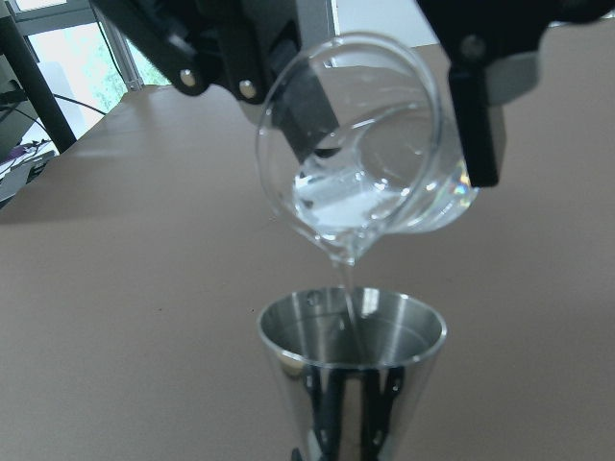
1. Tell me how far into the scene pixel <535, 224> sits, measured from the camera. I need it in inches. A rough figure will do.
18
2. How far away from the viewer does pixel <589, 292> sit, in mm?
365
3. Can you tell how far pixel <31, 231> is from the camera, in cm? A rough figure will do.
61
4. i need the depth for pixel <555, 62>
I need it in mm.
793
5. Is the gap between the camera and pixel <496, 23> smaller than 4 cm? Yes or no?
No.
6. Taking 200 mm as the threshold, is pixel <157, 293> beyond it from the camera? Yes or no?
Yes.
